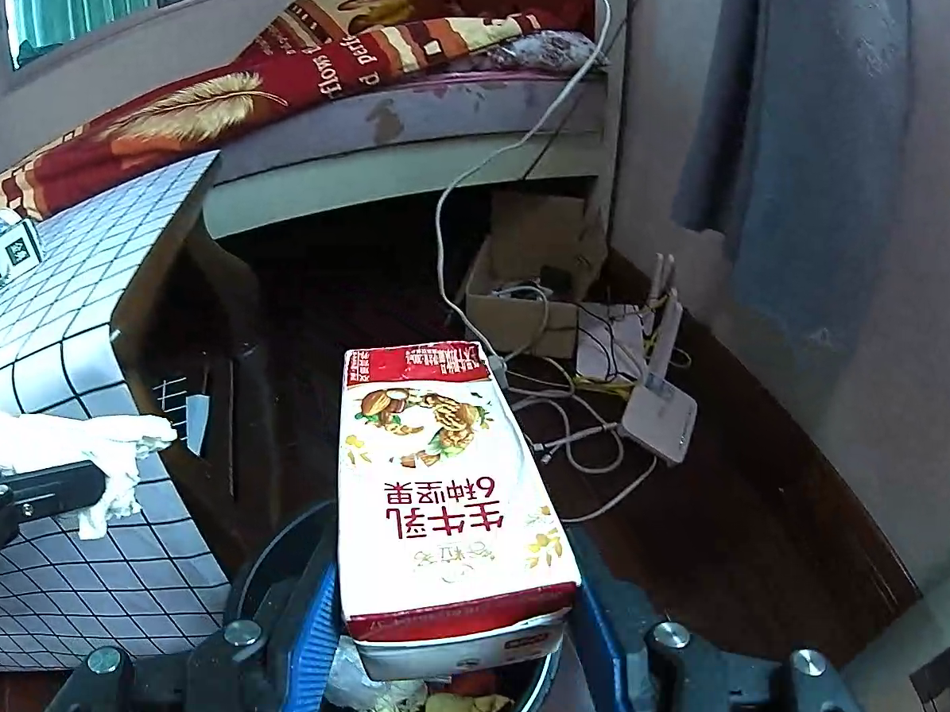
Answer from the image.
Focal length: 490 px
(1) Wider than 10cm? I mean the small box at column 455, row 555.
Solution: No.
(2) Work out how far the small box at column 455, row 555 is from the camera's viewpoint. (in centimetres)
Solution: About 10cm.
